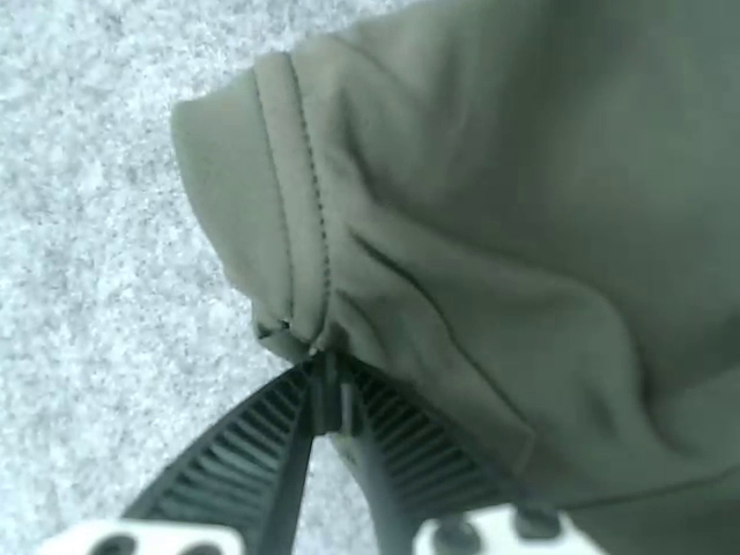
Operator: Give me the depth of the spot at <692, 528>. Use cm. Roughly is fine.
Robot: The camera is 12cm from the spot at <692, 528>.
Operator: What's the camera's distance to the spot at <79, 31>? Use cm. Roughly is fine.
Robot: About 13cm from the camera.
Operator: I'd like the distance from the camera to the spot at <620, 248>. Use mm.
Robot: 119mm from the camera.
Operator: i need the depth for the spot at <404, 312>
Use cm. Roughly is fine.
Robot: I'd say 12cm.
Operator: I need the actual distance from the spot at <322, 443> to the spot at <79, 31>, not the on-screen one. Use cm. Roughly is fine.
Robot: It's about 12cm.
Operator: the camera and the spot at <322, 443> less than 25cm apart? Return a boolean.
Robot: True
